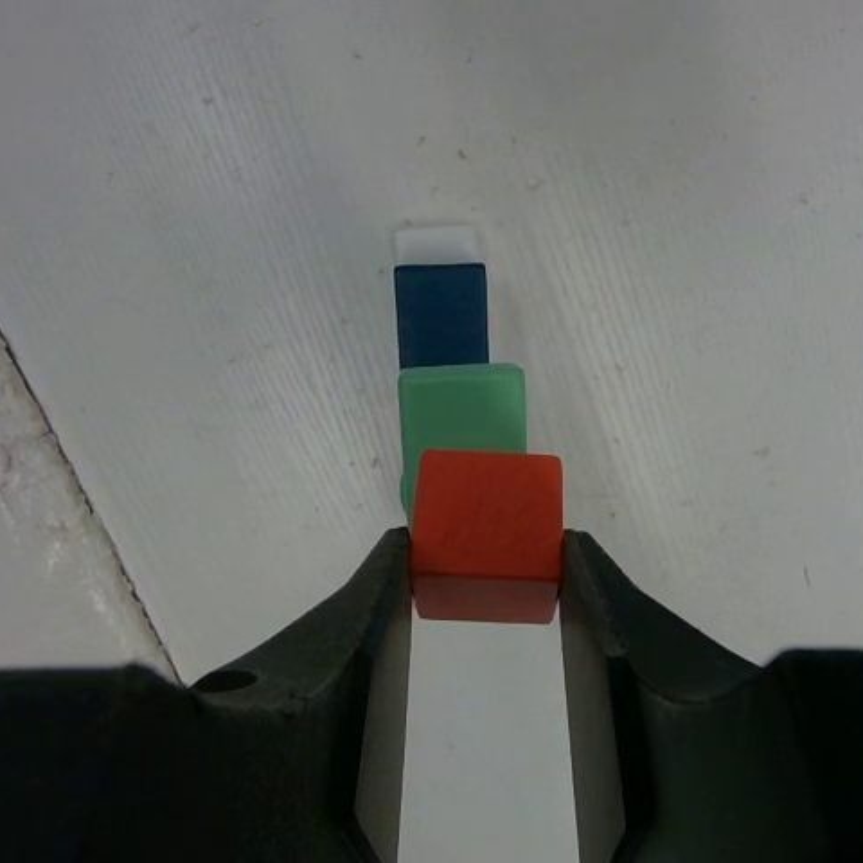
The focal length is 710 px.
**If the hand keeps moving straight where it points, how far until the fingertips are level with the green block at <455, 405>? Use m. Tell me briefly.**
Approximately 0.025 m.

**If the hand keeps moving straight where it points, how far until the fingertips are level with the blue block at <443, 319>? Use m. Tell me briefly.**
Approximately 0.095 m.

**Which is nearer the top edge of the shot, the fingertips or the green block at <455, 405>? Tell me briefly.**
The green block at <455, 405> is nearer the top of the shot than the fingertips.

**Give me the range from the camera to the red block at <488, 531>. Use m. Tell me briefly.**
0.141 m, roughly.

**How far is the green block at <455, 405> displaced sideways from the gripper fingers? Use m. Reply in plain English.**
0.008 m to the left to line up with the green block at <455, 405>.

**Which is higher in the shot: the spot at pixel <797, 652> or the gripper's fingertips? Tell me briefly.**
The gripper's fingertips are higher in the shot.

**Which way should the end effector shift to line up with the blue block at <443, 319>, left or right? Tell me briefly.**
From what I can see, left.

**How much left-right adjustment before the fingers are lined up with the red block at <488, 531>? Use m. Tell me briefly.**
Just about 0.001 m to the left.

